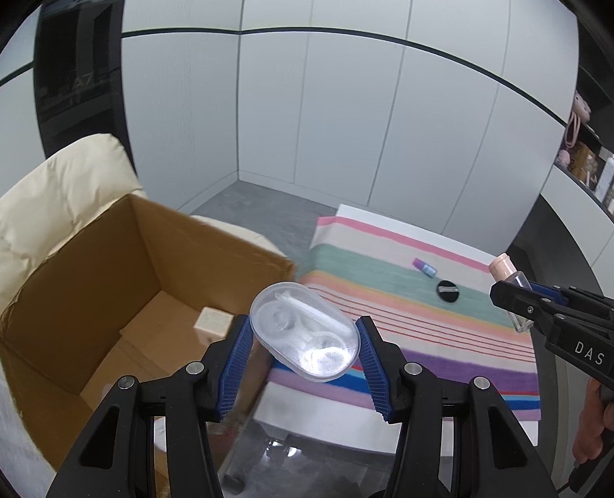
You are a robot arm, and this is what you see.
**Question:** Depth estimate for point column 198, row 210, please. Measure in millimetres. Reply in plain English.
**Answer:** The estimated depth of point column 198, row 210 from the camera is 1329 millimeters.

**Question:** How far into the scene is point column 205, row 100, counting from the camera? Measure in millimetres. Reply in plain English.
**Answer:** Point column 205, row 100 has a depth from the camera of 1029 millimeters.

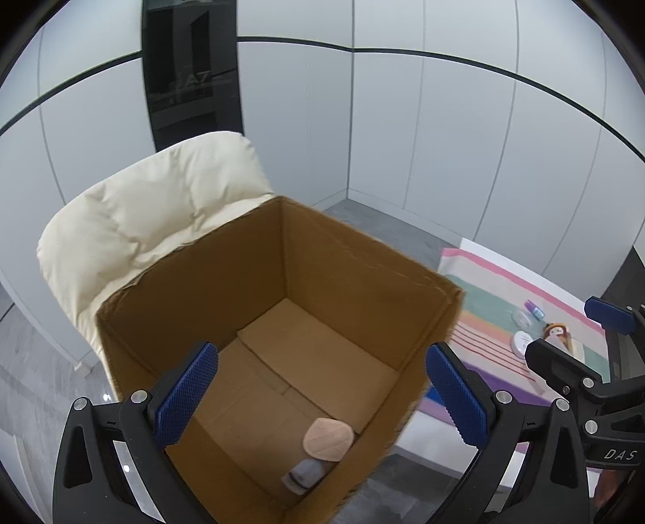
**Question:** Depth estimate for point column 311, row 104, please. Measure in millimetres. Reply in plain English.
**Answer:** The estimated depth of point column 311, row 104 from the camera is 1031 millimeters.

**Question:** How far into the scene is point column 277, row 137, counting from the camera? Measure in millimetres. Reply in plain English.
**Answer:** Point column 277, row 137 has a depth from the camera of 1004 millimeters.

